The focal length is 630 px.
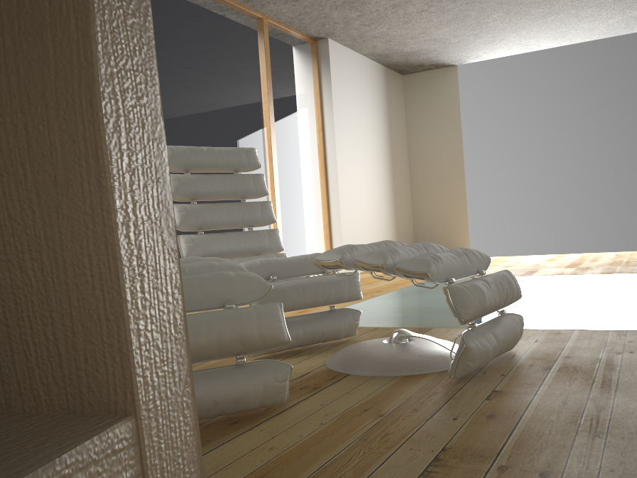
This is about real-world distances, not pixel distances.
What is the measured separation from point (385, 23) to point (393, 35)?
0.45 meters

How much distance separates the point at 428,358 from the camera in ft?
7.06

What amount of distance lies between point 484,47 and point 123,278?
24.6 feet

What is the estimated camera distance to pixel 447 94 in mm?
7981

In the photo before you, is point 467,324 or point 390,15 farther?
point 390,15

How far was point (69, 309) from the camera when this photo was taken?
0.25 m

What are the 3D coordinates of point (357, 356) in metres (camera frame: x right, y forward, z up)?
(0.14, 2.23, -0.42)

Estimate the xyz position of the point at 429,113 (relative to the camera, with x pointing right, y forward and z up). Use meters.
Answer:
(1.45, 8.10, 1.63)

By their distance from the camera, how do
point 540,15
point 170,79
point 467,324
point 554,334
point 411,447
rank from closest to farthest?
point 411,447 → point 554,334 → point 467,324 → point 170,79 → point 540,15

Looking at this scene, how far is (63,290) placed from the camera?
0.81 feet

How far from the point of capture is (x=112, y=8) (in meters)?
0.24

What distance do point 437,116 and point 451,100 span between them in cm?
26

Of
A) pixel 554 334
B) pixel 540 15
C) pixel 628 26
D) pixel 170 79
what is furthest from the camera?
pixel 628 26

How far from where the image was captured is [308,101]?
6.29 metres

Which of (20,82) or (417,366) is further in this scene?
(417,366)

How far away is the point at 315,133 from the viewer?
6388 millimetres

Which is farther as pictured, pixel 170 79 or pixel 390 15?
pixel 390 15

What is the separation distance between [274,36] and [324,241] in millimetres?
2053

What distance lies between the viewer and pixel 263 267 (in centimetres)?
258

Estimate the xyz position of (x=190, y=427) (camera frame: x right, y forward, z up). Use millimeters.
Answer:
(-57, 282, -84)

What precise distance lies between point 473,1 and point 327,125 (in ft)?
6.03

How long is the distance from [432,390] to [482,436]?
0.42 m

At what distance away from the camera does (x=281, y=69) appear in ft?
19.3
